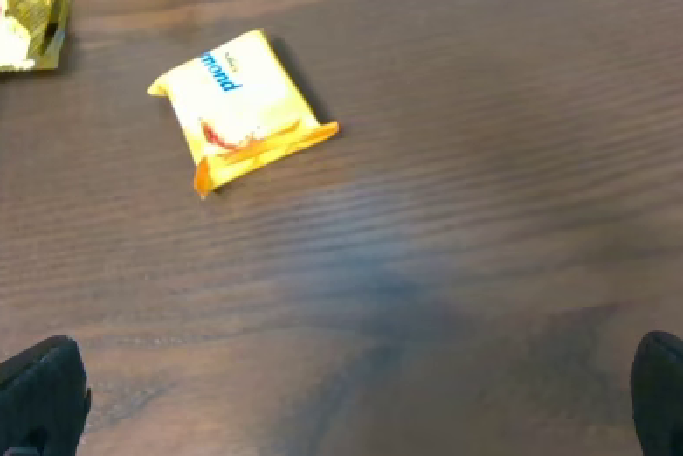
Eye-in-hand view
* **the yellow snack at x=2, y=37 z-depth:** 26.0 cm
* **measured fingertip distance to the yellow Le-mond packet at x=243, y=112:** 15.3 cm
* **gripper-frame vertical shift to the yellow snack at x=2, y=37:** 2.0 cm up
